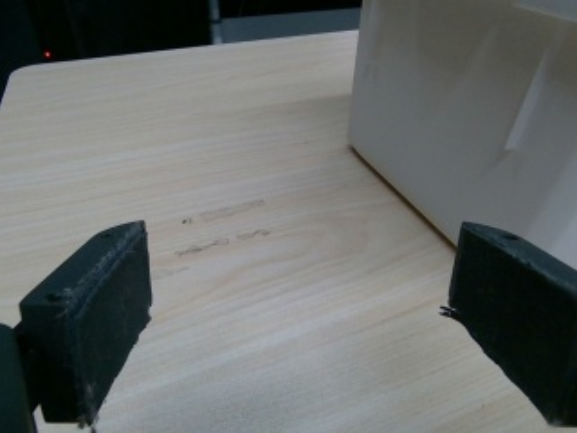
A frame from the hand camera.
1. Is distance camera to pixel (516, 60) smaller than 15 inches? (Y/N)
Y.
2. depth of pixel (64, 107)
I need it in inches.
Approx. 13.1 inches.
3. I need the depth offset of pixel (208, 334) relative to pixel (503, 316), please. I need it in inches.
Approx. 3.6 inches.
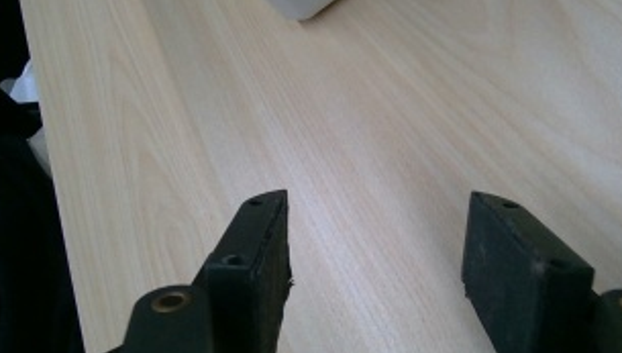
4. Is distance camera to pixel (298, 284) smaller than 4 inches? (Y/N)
N.
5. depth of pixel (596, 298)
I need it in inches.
Approx. 2.6 inches.
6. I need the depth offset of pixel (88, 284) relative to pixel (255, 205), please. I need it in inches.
Approx. 5.3 inches.
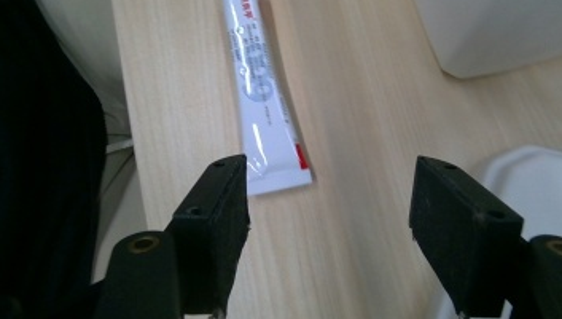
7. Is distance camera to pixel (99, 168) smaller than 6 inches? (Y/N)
N.
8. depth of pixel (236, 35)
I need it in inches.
Approx. 7.3 inches.
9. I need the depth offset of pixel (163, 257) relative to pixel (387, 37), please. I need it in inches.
Approx. -5.1 inches.
